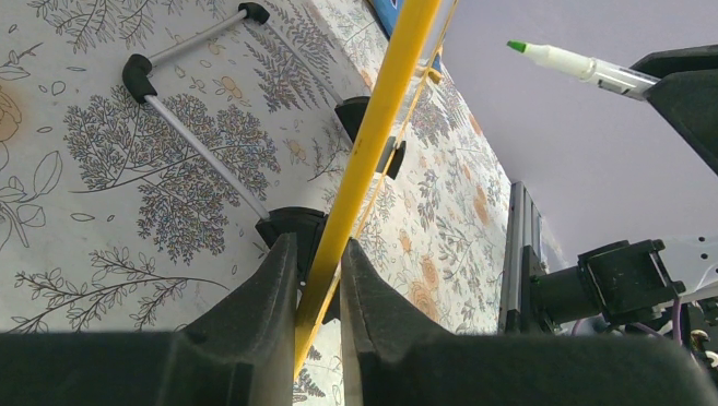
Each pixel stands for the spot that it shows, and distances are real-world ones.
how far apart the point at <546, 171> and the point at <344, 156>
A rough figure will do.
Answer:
60 cm
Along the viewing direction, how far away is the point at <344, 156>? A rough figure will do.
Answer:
37 cm
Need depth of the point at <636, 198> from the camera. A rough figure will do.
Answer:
83 cm
